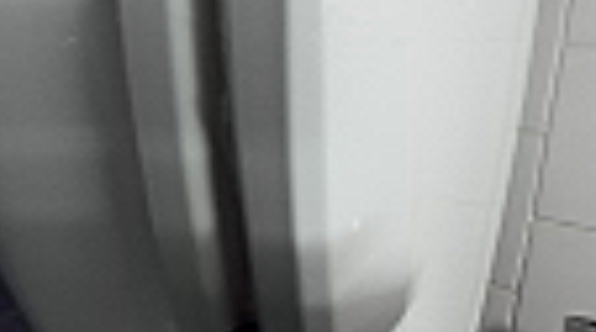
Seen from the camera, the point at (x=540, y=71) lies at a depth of 16.7 inches.
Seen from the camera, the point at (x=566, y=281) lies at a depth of 17.4 inches.
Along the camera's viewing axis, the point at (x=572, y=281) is 17.3 inches out.
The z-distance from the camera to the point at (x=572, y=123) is 16.4 inches.
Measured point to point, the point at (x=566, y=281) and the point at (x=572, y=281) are 0.2 inches apart.
